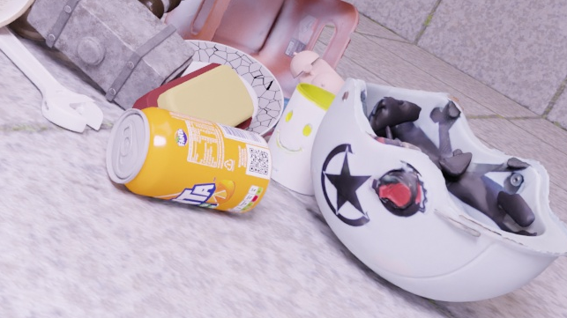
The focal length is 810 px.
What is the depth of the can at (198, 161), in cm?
74.4
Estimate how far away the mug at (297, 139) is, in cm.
93.8
